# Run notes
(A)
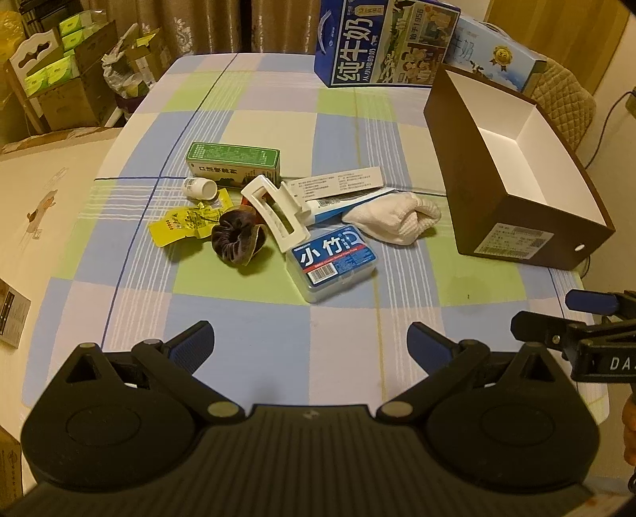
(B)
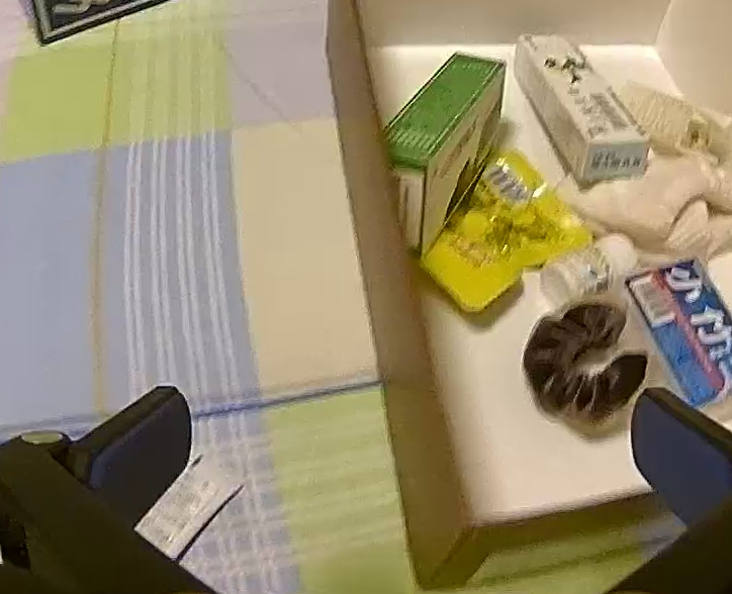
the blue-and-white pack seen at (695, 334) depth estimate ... 344 mm
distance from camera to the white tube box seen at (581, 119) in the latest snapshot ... 391 mm
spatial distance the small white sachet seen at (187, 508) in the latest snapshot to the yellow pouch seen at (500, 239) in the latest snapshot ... 204 mm
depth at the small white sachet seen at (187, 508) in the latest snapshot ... 319 mm
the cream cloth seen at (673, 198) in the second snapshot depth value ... 365 mm
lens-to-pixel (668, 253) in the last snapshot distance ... 378 mm
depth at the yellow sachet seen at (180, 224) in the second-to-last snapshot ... 310 mm
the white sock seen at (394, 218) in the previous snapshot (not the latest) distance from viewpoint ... 316 mm
